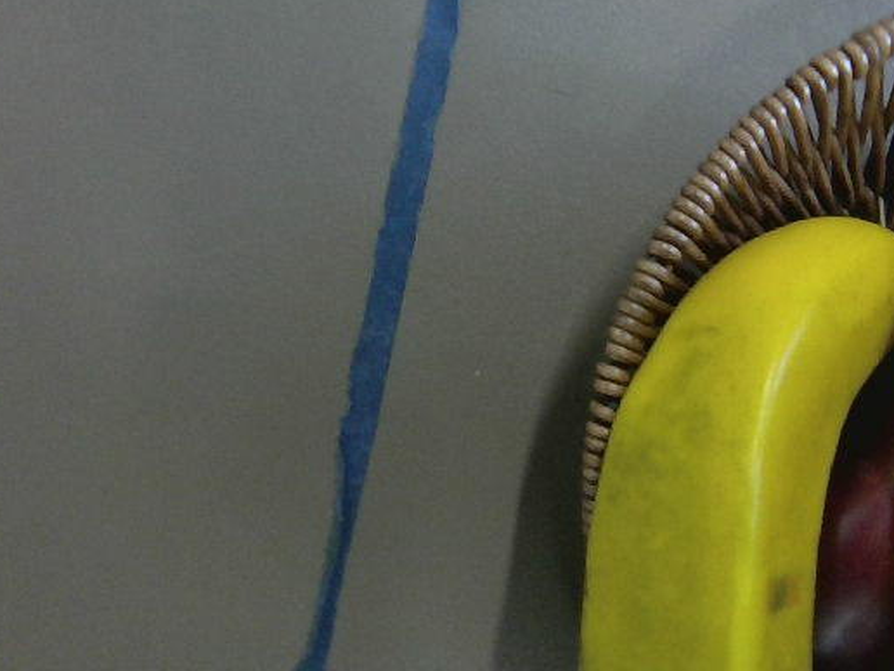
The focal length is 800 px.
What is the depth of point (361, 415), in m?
0.216
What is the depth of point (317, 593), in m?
0.215
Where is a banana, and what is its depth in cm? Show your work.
Location: (735, 404)
Opposite edges: (616, 424), (825, 493)
Apparent size = sqrt((825 - 616)^2 + (493 - 424)^2) = 220 px
Physical size: about 4.2 cm
Depth = focal length * physical size / apparent size = 800 * 4.2 / 220 = 15.3 cm
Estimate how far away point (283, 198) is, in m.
0.215
